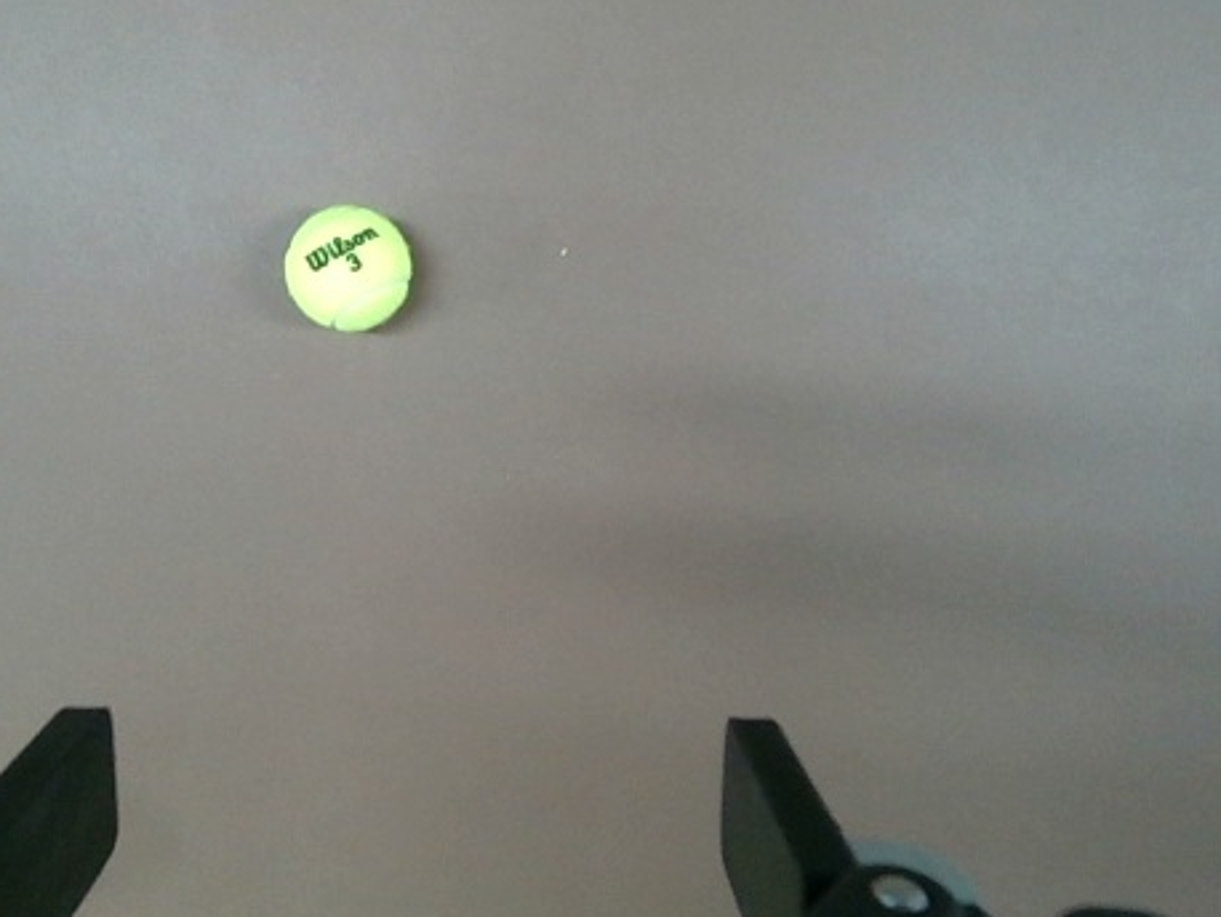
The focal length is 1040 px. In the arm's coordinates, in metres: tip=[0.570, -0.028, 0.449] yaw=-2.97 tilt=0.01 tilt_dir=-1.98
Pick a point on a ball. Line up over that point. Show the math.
Ball: pixel (350, 259)
Spot straight below the gripper: (464, 429)
Error right in the image ~ -0.057 m
Error up in the image ~ 0.099 m
Image right, in the arm's axes = (cos(yaw), sin(yaw)) = (cos(-2.97), sin(-2.97)) = (-0.985, -0.171)
Image up, in the arm's axes = (-sin(yaw), cos(yaw)) = (0.171, -0.985)
Move = error right * image right + error up * image up = -0.057 * (-0.985, -0.171) + 0.099 * (0.171, -0.985) = (0.073, -0.088) m
New position = tip + move = (0.570, -0.028) + (0.073, -0.088) = (0.643, -0.116) m
Length of the move = sqrt(0.073**2 + (-0.088)**2) = 0.114 m
Lined up before the move (within 0.02 m)? 0.114 >= 0.02, so no
